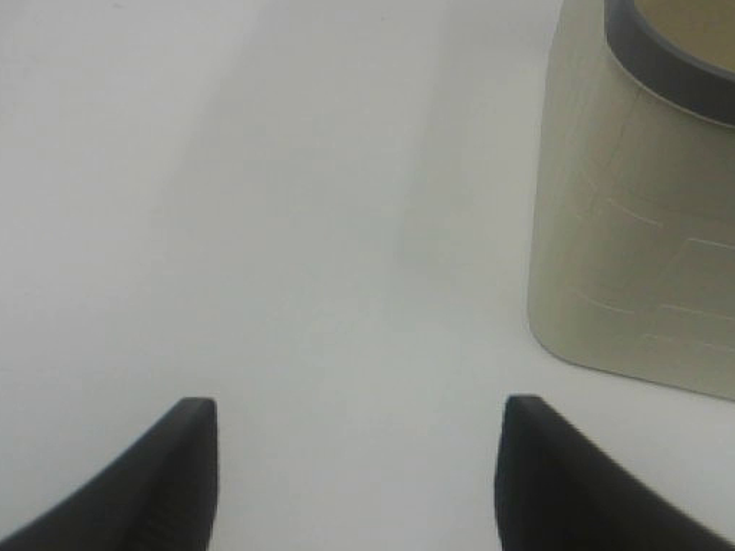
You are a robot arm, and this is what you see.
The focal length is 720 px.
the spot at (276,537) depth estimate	0.35 m.
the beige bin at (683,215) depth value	0.31 m.
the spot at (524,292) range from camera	0.45 m.
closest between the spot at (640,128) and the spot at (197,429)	The spot at (197,429).
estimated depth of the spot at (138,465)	0.09 m.
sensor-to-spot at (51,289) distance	0.42 m.
